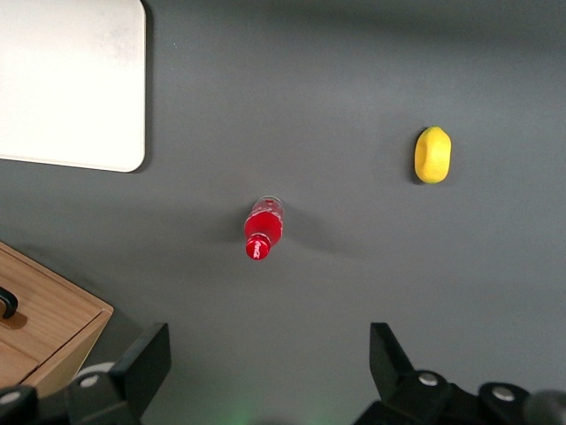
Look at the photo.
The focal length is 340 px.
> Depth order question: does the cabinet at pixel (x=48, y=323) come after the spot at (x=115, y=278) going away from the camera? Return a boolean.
false
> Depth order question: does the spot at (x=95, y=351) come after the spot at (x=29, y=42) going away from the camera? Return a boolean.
true
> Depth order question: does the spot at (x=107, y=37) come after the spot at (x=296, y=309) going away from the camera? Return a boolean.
false
